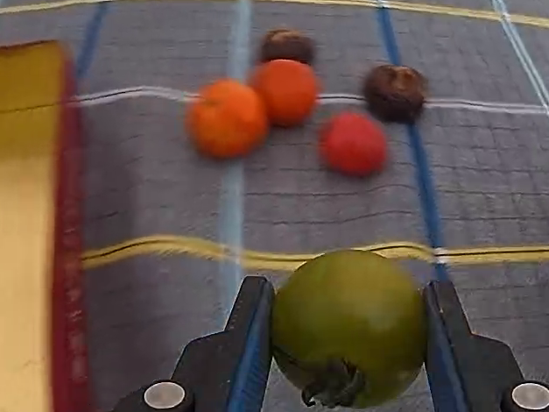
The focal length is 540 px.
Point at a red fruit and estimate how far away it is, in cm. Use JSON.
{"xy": [354, 142], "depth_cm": 27.1}
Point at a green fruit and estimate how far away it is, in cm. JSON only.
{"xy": [349, 316], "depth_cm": 10.6}
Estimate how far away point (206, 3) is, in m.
0.377
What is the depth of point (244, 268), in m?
0.238
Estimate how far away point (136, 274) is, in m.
0.220
